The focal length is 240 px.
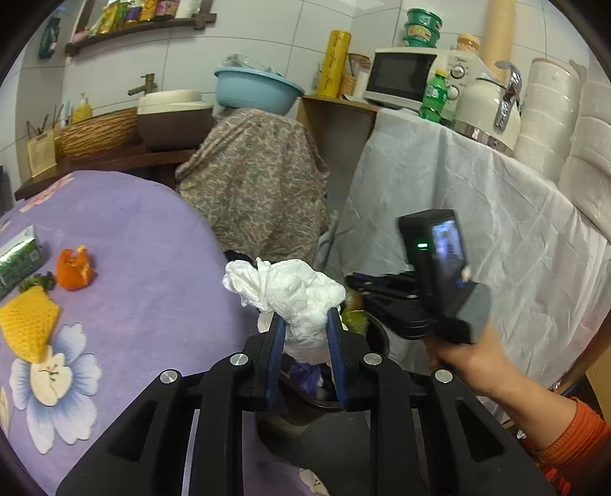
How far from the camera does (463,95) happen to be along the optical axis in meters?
0.349

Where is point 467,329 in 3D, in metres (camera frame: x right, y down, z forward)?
(0.118, 0.054, 0.137)

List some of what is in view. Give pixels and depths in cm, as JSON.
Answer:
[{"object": "crumpled white tissue", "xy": [290, 293], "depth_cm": 12.4}]

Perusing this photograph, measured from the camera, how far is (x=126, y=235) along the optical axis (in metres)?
0.228

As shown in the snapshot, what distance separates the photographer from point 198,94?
1.830 ft

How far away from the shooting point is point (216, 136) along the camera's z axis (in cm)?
59.4

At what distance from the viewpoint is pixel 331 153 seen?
1.174 meters

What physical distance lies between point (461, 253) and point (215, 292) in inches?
8.91

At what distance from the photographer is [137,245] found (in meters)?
0.223

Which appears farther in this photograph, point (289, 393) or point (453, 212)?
point (289, 393)

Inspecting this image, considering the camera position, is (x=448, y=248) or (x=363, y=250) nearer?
(x=448, y=248)

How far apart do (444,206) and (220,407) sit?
1.685 feet

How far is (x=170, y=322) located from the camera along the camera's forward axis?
0.562 feet

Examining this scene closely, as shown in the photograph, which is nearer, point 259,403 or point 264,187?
point 259,403

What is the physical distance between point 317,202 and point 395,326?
0.779m

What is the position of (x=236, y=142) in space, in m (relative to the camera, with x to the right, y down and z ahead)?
(-0.211, -0.342, 0.621)

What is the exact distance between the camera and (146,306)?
0.175m

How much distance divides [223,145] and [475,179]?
659 millimetres
